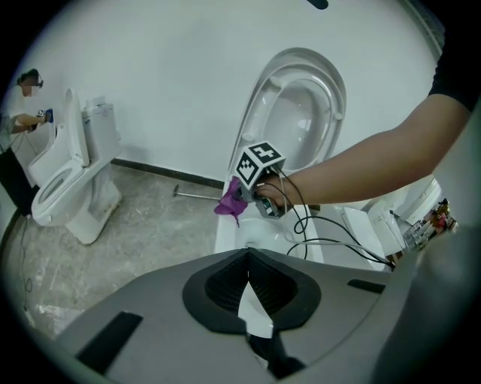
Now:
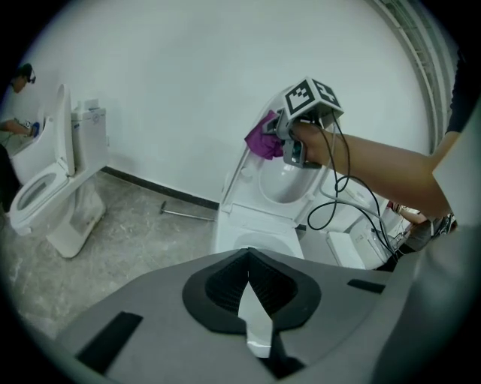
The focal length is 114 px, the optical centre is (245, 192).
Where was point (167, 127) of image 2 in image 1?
[173, 113]
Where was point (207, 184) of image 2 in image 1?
[217, 164]
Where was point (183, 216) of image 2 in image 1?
[196, 197]
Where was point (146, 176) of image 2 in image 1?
[159, 163]
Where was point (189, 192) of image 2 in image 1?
[200, 174]
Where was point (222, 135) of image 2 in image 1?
[227, 112]
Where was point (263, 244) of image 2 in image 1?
hidden
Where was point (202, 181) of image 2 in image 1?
[212, 161]
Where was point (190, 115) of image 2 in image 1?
[193, 98]
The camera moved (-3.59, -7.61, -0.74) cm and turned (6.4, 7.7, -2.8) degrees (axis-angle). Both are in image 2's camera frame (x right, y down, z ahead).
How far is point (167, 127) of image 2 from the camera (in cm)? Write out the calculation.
Match in image 1: (173, 113)
Lens distortion: too large to triangulate
Depth ≈ 61.5 cm
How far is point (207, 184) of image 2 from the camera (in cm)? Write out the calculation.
Match in image 1: (217, 164)
Lens distortion: small
Corrected for the turn = (217, 164) rotated by (-6.4, -7.7, 2.8) degrees = (202, 175)
Disparity in y = 175 - 184 = -9 px, too small to triangulate
Depth ≈ 87.6 cm
